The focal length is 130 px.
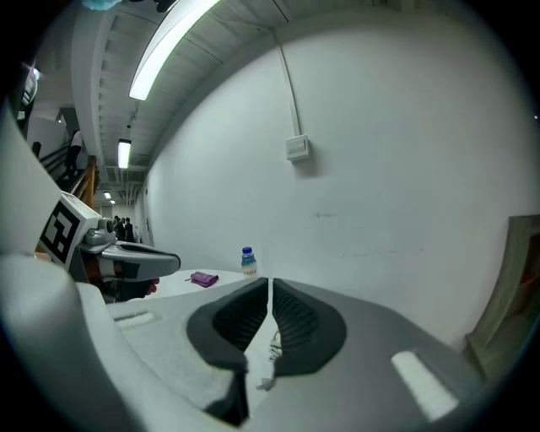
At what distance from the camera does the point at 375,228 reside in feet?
1.227

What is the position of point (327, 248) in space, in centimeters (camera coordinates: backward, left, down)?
(-46.7, -22.5, 12.3)

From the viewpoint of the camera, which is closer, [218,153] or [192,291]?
[192,291]

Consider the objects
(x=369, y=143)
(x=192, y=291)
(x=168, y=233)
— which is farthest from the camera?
(x=168, y=233)

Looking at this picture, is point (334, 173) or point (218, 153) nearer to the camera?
point (334, 173)

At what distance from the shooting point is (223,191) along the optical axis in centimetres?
75.3

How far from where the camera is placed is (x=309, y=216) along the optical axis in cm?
49.8

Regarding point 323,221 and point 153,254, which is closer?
point 153,254

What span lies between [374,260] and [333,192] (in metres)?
0.294

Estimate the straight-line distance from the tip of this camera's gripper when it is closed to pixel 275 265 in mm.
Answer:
526

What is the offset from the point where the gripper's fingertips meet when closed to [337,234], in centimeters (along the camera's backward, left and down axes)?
(-34.0, -25.8, 1.1)

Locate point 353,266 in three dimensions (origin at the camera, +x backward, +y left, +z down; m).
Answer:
(-0.418, -0.315, 0.187)

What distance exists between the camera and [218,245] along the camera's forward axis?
82.5 centimetres

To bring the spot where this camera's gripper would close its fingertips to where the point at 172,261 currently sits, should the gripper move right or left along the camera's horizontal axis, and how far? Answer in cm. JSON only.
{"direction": "left", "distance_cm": 13.0}

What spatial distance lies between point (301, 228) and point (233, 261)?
0.491 metres

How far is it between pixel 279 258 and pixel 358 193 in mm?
429

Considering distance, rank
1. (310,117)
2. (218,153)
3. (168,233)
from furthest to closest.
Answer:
1. (168,233)
2. (218,153)
3. (310,117)

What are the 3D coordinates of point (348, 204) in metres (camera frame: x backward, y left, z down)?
(-0.418, -0.284, -0.045)

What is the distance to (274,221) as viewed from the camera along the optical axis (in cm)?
58.2

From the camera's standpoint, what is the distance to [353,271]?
0.417 meters

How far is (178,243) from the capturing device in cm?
125.3

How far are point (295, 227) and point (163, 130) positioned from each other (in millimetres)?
2724

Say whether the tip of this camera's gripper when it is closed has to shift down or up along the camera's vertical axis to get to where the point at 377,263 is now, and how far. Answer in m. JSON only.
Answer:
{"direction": "down", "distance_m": 0.118}

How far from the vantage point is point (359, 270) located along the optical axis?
0.405m

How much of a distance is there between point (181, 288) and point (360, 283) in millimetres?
816

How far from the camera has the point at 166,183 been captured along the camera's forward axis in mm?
1372

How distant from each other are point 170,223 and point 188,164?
2.786ft
